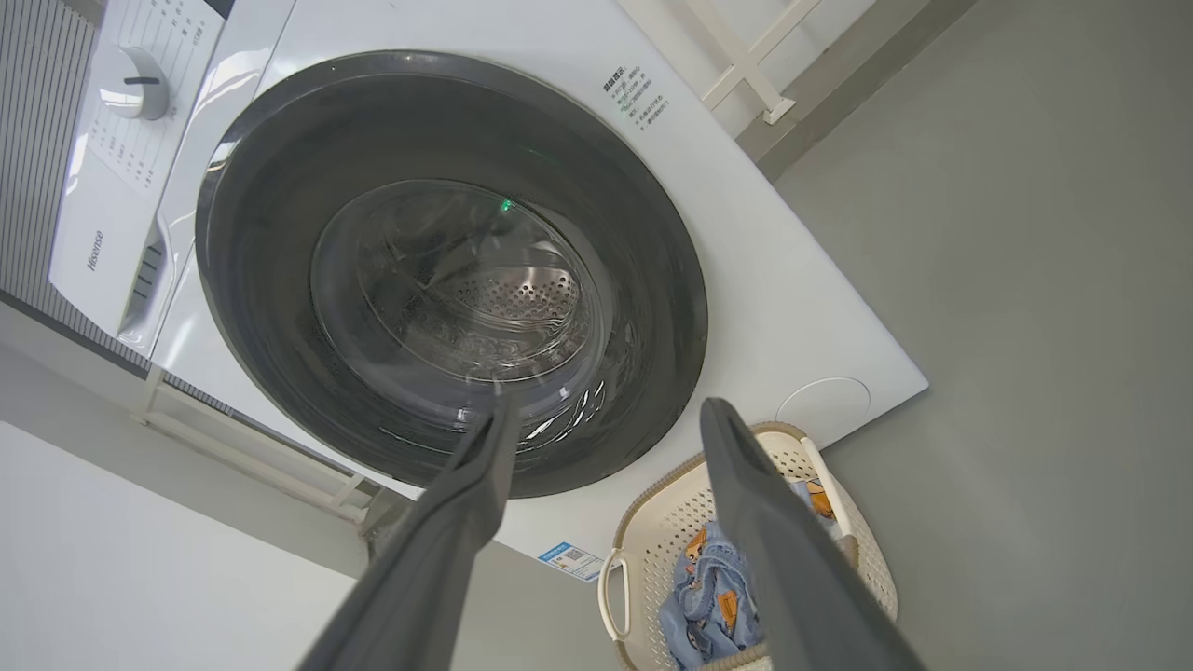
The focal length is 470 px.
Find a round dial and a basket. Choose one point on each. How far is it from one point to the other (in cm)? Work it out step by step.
Round dial: pixel (134, 87), depth ≈ 33.8 cm
Basket: pixel (668, 513), depth ≈ 59.3 cm
Difference across the image ≈ 61.3 cm
Depth difference = 59.3 − 33.8 = 25.5 cm
Distance = √(difference across the image² + depth difference²) = √(61.3² + 25.5²) = 66.4 cm
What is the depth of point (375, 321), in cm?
49.8
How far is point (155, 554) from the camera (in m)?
1.275
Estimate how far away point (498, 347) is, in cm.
53.0
